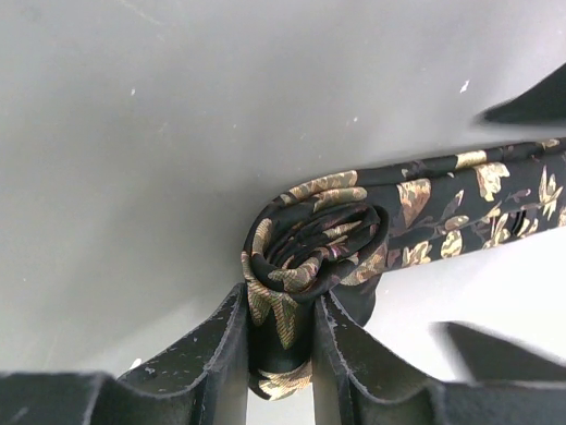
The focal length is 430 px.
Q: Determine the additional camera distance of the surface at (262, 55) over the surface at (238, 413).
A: 3.6 centimetres
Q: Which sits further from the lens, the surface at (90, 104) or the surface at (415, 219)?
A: the surface at (415, 219)
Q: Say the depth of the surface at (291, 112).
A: 15.1 centimetres
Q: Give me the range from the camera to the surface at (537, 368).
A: 14.2 centimetres
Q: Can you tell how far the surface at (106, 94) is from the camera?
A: 11.5 centimetres
